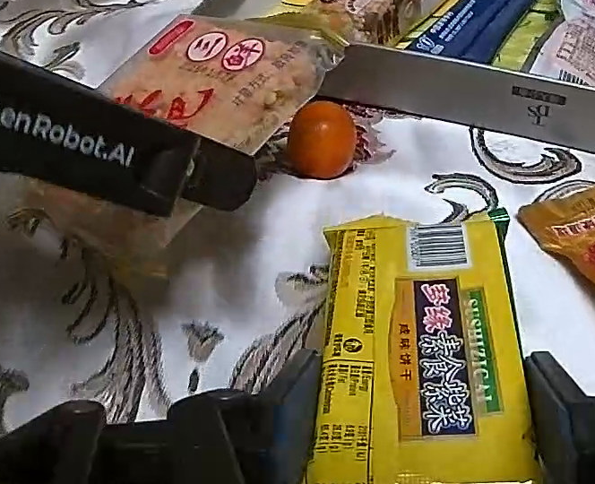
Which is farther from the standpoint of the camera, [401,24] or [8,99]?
[401,24]

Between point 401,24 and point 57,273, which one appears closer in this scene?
point 57,273

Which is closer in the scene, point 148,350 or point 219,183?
point 219,183

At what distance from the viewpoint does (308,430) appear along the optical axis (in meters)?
0.122

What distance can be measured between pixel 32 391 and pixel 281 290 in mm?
92

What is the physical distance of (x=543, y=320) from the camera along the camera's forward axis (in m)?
0.204

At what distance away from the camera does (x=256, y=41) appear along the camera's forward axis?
0.230m

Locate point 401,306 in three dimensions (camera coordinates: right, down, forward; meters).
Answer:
(0.025, 0.015, 0.158)

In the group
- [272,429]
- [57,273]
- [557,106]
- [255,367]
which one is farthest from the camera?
[557,106]

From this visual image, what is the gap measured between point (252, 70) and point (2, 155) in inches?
4.71

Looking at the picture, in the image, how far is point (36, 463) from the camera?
0.081m

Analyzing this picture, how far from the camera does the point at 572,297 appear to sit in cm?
20.9

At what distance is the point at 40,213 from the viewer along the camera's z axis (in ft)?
0.853

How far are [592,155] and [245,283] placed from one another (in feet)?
0.540

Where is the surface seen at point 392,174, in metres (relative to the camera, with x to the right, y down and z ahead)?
(0.040, -0.029, 0.284)

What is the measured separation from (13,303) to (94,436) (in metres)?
0.160

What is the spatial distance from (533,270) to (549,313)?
0.066 feet

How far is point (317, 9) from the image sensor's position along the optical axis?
336 millimetres

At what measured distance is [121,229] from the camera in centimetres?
19.8

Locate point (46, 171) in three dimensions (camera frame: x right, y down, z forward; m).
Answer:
(-0.049, -0.013, 0.122)

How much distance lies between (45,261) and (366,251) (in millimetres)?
131

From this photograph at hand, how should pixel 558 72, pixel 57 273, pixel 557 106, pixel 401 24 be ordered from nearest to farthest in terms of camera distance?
pixel 57 273
pixel 557 106
pixel 558 72
pixel 401 24

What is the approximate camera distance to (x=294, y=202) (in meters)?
0.269
